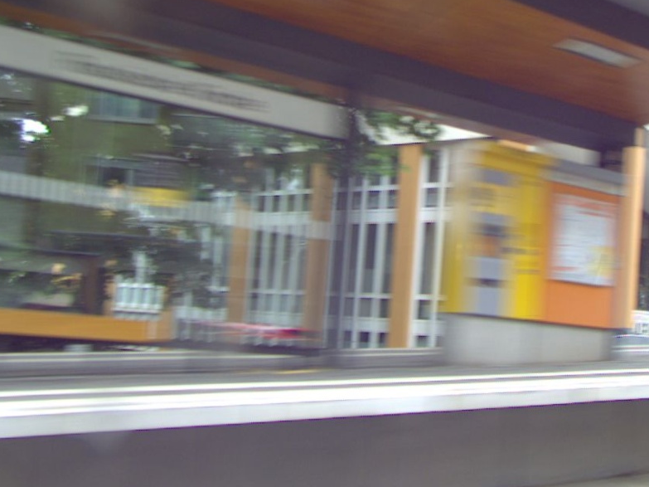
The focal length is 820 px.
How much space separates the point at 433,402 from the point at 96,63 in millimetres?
3572

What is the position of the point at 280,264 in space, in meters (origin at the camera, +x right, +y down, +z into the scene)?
(-1.53, 0.70, 28.54)

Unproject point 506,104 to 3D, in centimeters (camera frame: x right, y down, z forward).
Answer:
(185, -135, 837)

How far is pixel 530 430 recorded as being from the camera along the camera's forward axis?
242 inches

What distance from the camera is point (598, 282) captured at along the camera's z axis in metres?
8.45

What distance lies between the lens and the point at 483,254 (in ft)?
25.3

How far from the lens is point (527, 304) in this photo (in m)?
8.05

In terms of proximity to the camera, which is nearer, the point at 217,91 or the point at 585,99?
the point at 217,91

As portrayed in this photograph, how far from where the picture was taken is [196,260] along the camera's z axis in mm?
24135

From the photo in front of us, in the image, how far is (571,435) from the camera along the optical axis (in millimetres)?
6398

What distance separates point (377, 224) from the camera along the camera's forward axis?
2628 centimetres

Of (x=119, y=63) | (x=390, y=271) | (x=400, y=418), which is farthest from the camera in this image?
(x=390, y=271)

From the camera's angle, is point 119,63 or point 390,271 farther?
point 390,271

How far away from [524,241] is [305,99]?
8.35 ft

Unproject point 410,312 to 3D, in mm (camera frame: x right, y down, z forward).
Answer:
(2668, 2044, 25041)

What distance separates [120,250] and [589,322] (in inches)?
687

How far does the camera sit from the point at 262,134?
604 inches

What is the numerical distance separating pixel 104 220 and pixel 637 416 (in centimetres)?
1619

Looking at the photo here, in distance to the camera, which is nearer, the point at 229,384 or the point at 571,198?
the point at 229,384

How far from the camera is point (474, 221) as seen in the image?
7.88m

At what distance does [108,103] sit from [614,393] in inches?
480

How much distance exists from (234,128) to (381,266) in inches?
457

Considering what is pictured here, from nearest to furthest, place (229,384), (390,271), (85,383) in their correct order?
(85,383) < (229,384) < (390,271)
